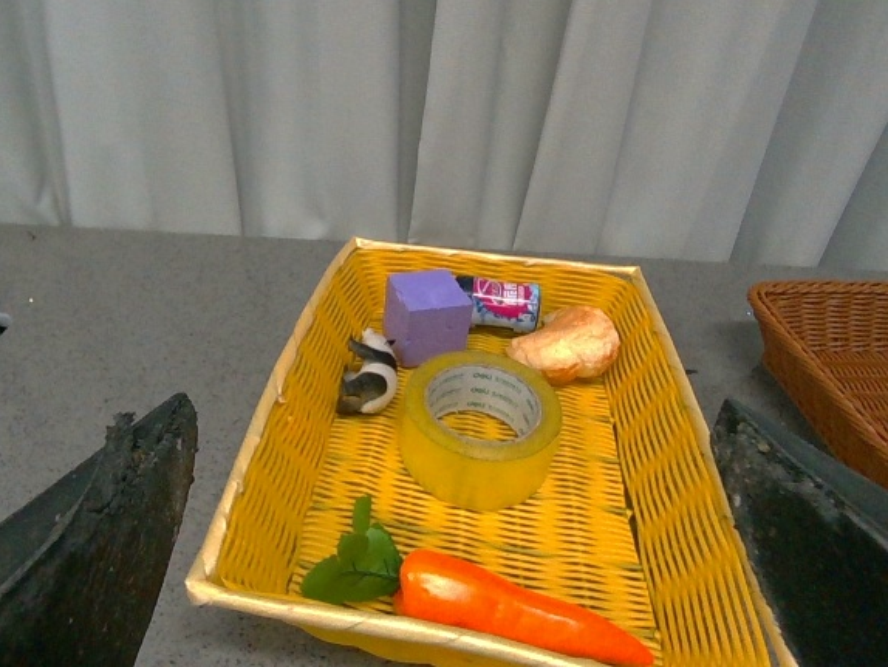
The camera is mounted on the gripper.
Prompt: From the wrist cam's point of view, where is the basket seen at (628,536) relative to the gripper's aim, horizontally and vertically? Measure in inches.
Response: 5.7 inches right; 10.5 inches down

Prompt: From the wrist cam's point of view, where is the tape relative to the gripper's aim, horizontally and vertically? Measure in inches.
Response: 1.8 inches right; 8.9 inches down

